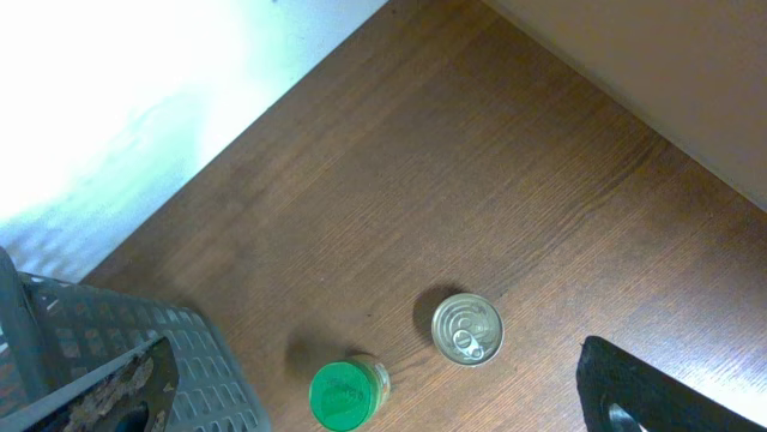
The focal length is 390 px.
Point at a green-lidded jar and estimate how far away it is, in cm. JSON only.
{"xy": [350, 390], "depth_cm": 37.9}
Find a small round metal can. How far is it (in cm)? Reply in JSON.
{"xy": [467, 324], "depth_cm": 41.7}
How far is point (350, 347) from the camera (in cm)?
47.3
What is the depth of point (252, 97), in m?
0.555
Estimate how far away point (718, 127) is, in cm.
37.7
